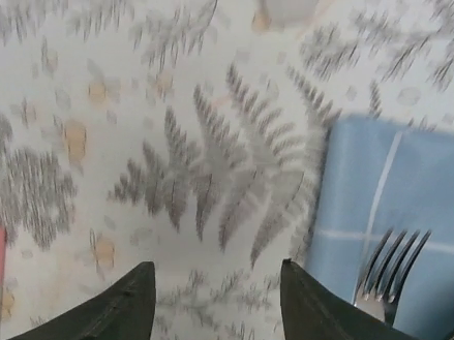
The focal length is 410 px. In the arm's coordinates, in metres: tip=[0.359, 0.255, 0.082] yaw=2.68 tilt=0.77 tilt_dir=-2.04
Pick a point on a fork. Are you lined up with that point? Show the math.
Fork: at (387, 267)
Going straight down, the gripper lands at: (219, 243)
Offset right in the image ≈ 0.087 m
Offset up in the image ≈ -0.011 m
Image right, in the arm's axes = (cos(yaw), sin(yaw)) = (cos(2.68), sin(2.68)) = (-0.895, 0.445)
Image up, in the arm's axes = (-sin(yaw), cos(yaw)) = (-0.445, -0.895)
Move = offset right × image right + offset up × image up = 0.087 × (-0.895, 0.445) + (-0.011) × (-0.445, -0.895) = (-0.073, 0.049) m
Goal = tip + move = (0.359, 0.255) + (-0.073, 0.049) = (0.286, 0.304) m
Distance to move = √((-0.073)² + 0.049²) = 0.088 m
Lined up (within 0.02 m)? 0.088 ≥ 0.02, so no
